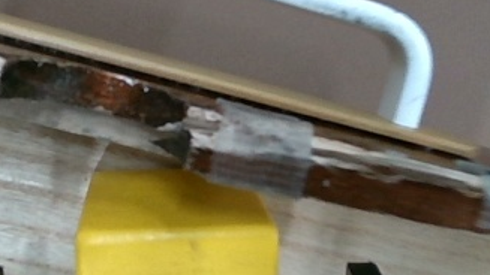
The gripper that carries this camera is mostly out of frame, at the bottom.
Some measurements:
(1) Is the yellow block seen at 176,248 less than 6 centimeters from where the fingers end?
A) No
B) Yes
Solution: B)
